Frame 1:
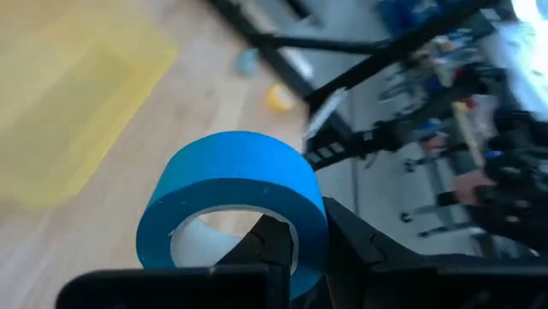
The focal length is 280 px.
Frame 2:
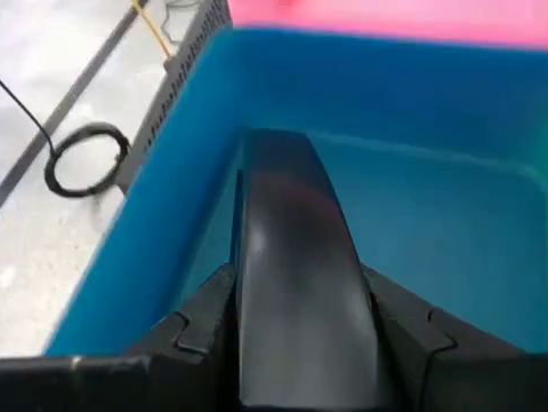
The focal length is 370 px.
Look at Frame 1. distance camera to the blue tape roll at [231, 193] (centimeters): 7
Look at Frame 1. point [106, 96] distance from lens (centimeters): 34
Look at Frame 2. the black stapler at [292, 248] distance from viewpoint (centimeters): 9
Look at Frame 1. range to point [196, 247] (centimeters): 10
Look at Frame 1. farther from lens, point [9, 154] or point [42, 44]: point [42, 44]
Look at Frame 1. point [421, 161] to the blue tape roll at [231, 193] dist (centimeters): 448
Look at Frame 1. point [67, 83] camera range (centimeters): 31
